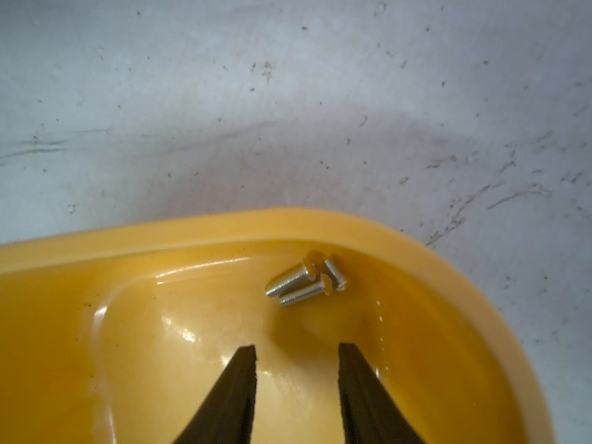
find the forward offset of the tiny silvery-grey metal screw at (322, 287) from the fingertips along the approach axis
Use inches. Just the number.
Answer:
0.9
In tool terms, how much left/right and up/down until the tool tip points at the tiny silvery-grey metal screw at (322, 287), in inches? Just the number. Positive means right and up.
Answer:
0.4, 0.6
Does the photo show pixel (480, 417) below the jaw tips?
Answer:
yes
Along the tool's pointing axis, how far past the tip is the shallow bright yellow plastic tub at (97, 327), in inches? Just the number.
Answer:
0.8
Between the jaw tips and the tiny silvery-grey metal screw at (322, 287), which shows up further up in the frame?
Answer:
the tiny silvery-grey metal screw at (322, 287)
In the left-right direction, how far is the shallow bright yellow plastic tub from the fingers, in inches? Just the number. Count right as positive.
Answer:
-3.7
